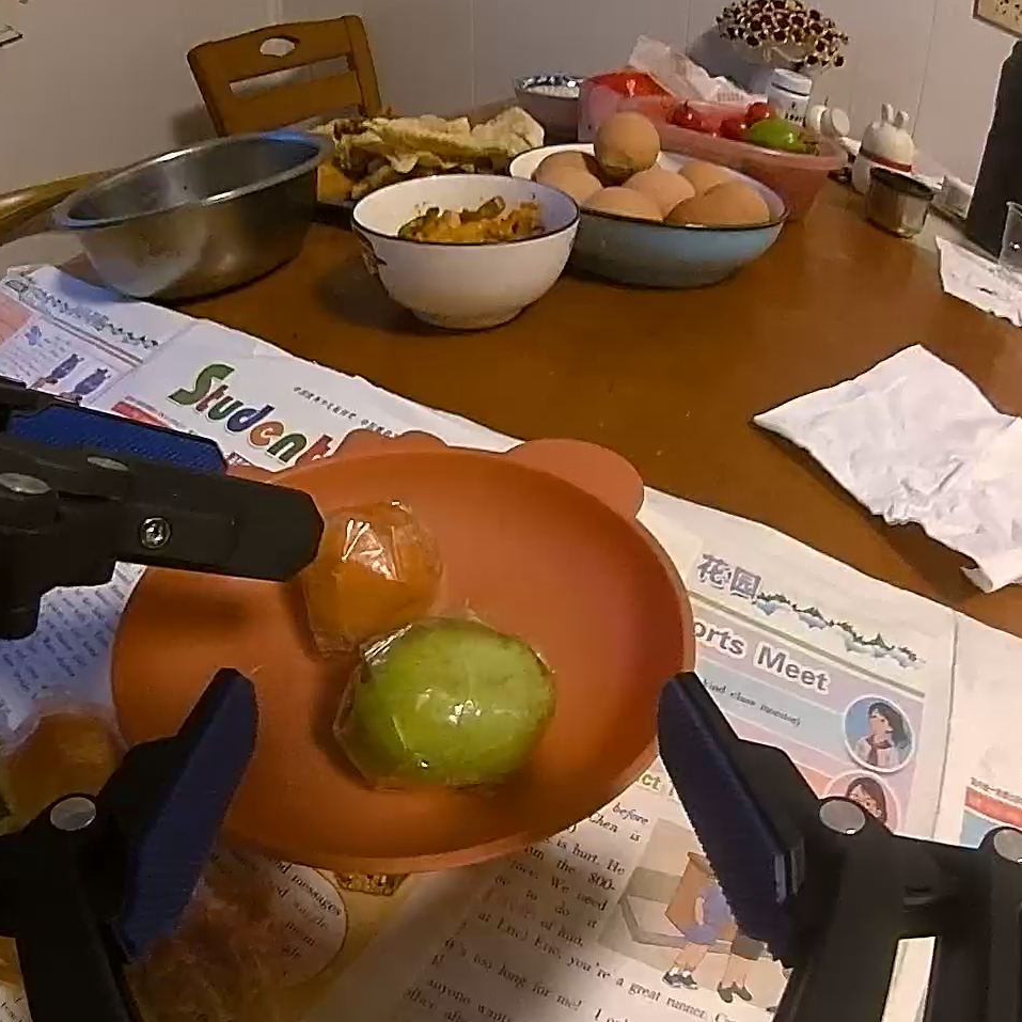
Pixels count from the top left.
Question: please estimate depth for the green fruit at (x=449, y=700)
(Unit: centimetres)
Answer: 13.9 centimetres

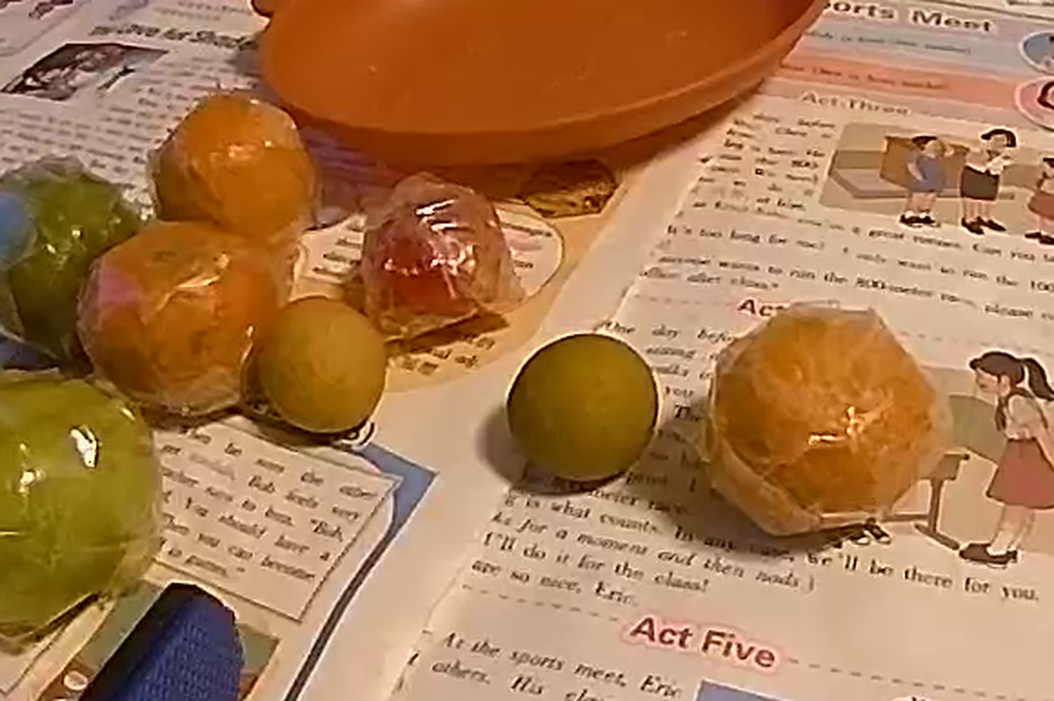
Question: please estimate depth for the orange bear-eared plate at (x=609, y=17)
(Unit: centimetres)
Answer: 32.6 centimetres

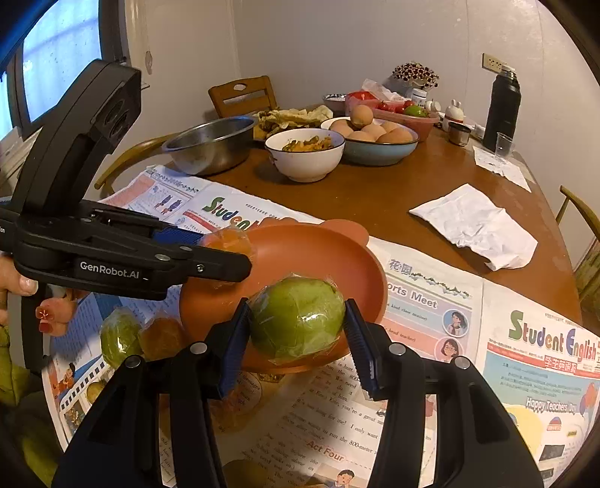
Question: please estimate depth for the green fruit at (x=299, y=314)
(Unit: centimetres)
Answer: 9.7 centimetres

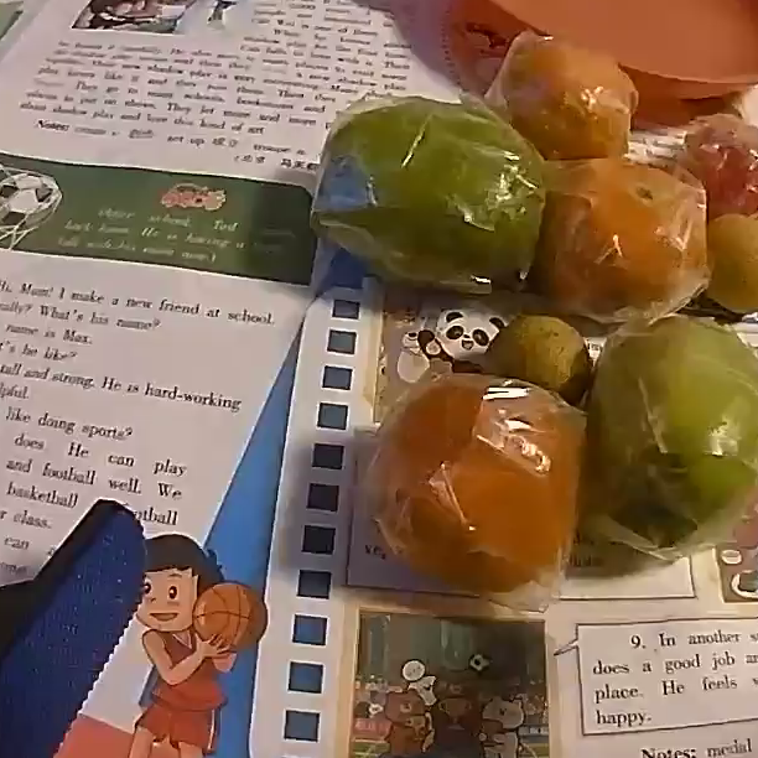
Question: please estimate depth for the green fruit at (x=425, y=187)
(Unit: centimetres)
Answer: 16.3 centimetres

